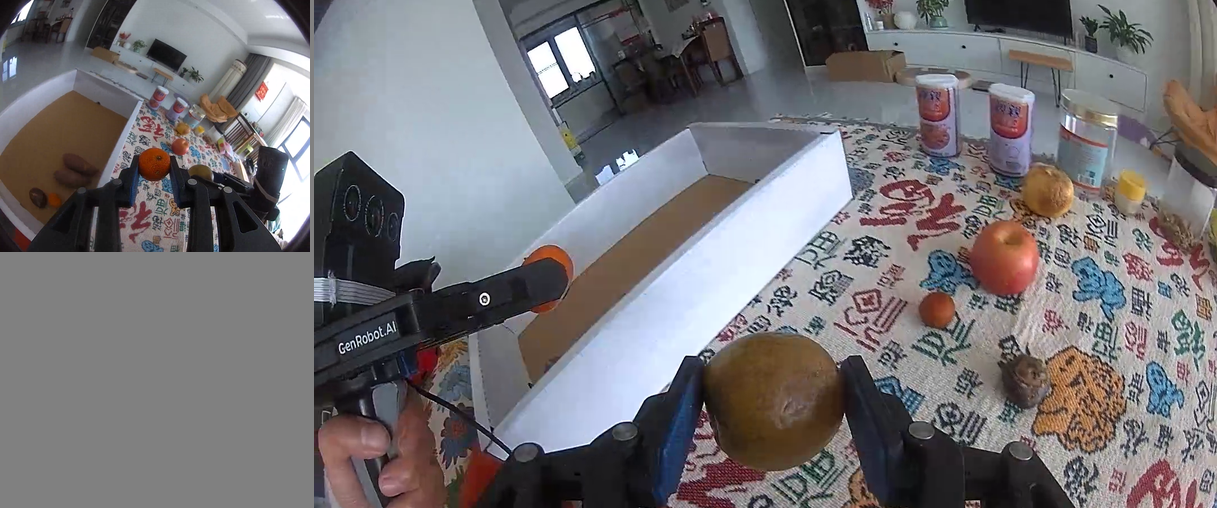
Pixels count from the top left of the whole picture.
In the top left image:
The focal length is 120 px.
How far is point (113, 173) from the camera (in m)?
0.29
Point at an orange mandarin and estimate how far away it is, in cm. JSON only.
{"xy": [154, 166], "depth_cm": 10.1}
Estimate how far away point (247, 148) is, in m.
1.78
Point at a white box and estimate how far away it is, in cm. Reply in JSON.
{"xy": [108, 135], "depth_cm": 36.1}
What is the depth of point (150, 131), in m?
0.49
